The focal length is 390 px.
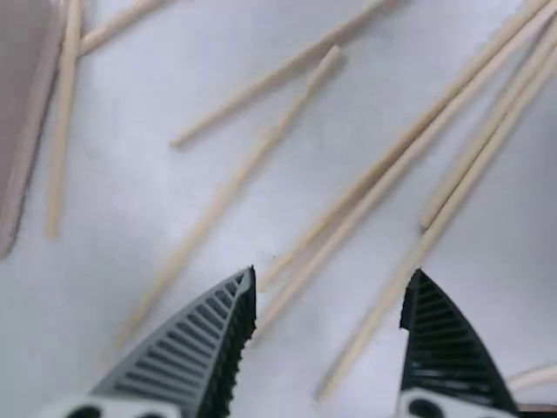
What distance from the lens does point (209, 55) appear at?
17.5 cm

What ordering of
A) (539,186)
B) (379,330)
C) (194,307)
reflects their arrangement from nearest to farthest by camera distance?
1. (194,307)
2. (539,186)
3. (379,330)

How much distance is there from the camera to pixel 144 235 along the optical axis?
199 millimetres

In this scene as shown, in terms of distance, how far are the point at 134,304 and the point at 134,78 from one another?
114 millimetres

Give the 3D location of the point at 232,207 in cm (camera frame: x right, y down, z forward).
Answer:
(-2.2, -0.1, 18.7)

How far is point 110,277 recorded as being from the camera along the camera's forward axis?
208 mm

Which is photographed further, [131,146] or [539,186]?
[131,146]

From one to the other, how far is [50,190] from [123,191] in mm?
42

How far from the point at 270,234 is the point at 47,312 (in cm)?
13.8

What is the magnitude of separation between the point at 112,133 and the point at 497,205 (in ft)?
0.581

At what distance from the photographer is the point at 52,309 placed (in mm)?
220

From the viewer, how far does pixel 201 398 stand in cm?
7.8

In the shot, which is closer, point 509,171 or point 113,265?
point 509,171

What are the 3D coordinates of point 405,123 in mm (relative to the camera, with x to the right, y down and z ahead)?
(53, -36, 164)

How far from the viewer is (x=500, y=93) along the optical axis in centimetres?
15.5

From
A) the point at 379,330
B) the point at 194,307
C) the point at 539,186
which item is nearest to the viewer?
the point at 194,307

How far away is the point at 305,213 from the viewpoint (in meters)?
0.180

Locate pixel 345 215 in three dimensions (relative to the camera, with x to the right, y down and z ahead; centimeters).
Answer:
(3.0, 0.2, 17.7)

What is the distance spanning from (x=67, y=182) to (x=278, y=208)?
0.110 metres

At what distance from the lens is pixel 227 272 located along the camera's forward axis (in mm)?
194

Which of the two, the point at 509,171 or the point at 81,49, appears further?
the point at 81,49

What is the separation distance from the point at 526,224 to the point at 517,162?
0.026m

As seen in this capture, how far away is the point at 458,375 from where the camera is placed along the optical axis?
82 millimetres
